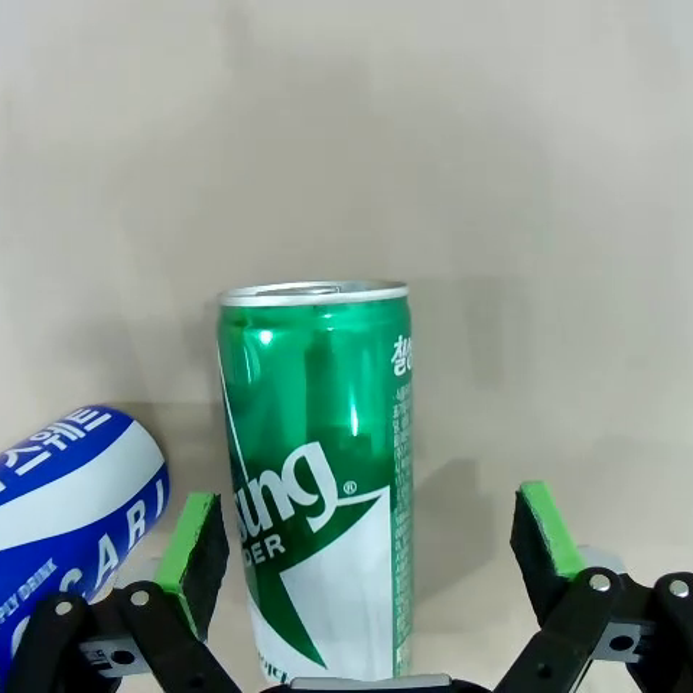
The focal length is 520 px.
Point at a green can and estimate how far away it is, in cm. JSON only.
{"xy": [315, 352], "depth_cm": 11.5}
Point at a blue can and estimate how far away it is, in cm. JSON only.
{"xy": [42, 520], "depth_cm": 10.7}
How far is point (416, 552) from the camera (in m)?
0.178
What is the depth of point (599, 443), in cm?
16.7
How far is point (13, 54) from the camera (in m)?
0.149
